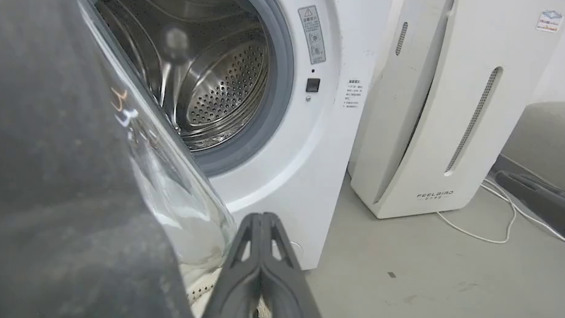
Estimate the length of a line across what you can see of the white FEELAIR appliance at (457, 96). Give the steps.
True size ≈ 40.7 cm
Edges: (382, 69), (517, 119)
Size in the image = √((517 − 382)² + (119 − 69)²) = 144 px
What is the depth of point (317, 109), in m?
0.521
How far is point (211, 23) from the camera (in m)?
0.727
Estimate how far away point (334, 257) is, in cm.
85.7
